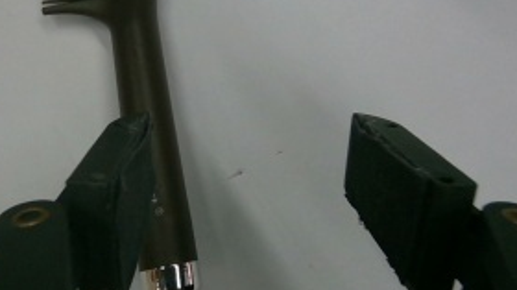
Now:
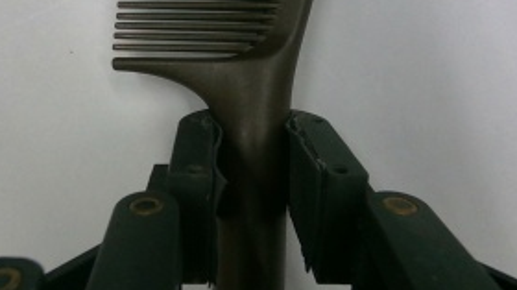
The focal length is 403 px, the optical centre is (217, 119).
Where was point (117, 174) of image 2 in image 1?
[44, 86]
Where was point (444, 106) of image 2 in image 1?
[257, 17]
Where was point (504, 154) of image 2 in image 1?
[302, 39]
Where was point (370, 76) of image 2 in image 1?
[208, 6]
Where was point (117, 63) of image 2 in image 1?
[45, 10]
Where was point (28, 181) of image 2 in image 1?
out of view
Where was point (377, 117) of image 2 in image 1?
[217, 28]
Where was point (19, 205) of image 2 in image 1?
out of view
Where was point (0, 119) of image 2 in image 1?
out of view
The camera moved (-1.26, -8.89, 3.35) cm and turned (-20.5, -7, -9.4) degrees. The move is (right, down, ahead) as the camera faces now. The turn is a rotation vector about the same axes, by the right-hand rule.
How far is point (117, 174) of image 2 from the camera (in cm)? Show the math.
In image 1: (44, 86)
Lens distortion: small
Corrected for the turn = (44, 86) rotated by (20.5, 7, 9.4) degrees = (105, -92)
Parallax in y = -92 - 174 = -266 px
Pixels from centre = -92 - 119 = -211 px
Depth = (focal length * move down - pixels from centre * move ahead) / parallax = (403 * (-8.89) - (-211) * 3.35) / (-266) = (-3582.67 - (-706.85)) / (-266) = -2875.82 / (-266) = 10.8 cm
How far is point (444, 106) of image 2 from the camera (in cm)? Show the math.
In image 1: (257, 17)
Lens distortion: small
Corrected for the turn = (257, 17) rotated by (20.5, 7, 9.4) degrees = (353, -150)
Parallax in y = -150 - 106 = -256 px
Pixels from centre = -150 - 119 = -269 px
Depth = (focal length * move down - pixels from centre * move ahead) / parallax = (403 * (-8.89) - (-269) * 3.35) / (-256) = (-3582.67 - (-901.15)) / (-256) = -2681.52 / (-256) = 10.5 cm
